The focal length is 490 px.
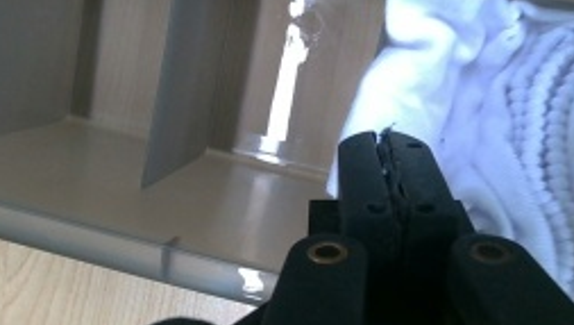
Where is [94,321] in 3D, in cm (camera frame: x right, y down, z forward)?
(-8.1, 6.7, 21.8)

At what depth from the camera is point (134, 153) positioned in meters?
0.177

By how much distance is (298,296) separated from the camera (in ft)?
0.207

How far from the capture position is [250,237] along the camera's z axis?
129 mm

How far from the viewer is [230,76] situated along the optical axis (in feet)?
0.610

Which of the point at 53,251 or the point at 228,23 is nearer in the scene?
the point at 53,251

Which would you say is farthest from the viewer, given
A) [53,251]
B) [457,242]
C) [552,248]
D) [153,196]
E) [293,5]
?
[293,5]

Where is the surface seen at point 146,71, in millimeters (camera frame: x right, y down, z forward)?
(-53, -35, 193)

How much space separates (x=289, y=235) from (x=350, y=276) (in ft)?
0.190

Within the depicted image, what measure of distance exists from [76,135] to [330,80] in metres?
0.095

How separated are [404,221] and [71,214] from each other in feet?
0.270

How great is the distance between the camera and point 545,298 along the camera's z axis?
0.060 metres

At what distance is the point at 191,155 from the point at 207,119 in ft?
0.050

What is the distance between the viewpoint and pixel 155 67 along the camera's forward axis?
0.629ft

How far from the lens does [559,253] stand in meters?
0.094

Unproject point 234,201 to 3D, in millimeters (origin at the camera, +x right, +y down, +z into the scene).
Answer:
(-15, 12, 153)

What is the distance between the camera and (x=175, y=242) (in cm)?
11.9

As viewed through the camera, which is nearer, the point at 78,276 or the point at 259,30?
the point at 259,30

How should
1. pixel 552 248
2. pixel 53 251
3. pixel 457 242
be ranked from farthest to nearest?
pixel 53 251 → pixel 552 248 → pixel 457 242

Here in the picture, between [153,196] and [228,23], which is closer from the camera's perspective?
[153,196]

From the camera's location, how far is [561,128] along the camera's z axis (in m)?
0.097

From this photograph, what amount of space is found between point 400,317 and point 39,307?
0.628ft
